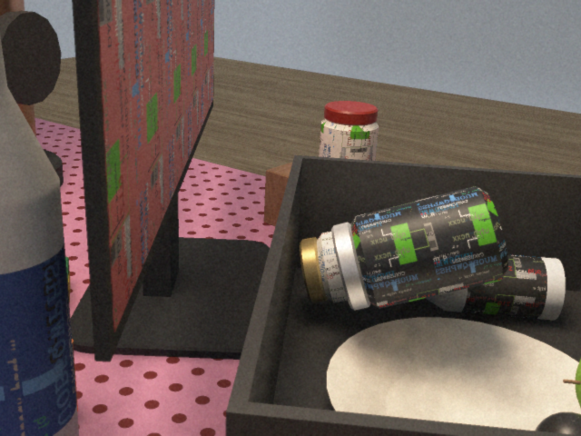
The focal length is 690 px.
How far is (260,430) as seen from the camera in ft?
0.993

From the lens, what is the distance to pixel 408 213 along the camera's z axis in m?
0.504

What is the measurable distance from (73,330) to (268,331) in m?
0.234

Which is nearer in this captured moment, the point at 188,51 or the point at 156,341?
the point at 156,341

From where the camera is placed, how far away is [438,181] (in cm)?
66.1

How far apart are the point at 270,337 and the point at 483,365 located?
0.687 feet

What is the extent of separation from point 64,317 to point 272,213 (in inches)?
17.21

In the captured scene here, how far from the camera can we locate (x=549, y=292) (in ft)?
1.976

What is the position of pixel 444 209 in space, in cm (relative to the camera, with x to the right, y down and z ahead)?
(11.1, -0.6, 49.8)

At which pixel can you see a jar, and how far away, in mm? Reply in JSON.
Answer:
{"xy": [420, 249], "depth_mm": 490}

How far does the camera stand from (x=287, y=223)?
50.6 centimetres

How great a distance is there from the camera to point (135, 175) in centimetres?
38.1

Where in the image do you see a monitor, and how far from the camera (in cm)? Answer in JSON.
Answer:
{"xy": [140, 183], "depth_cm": 39.5}

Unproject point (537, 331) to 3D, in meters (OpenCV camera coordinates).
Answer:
(0.218, 0.100, 0.614)

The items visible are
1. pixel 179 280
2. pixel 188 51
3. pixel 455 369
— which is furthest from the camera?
pixel 179 280

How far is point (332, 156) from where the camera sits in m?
0.750

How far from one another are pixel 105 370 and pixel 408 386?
9.09 inches

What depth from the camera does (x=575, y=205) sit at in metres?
0.659
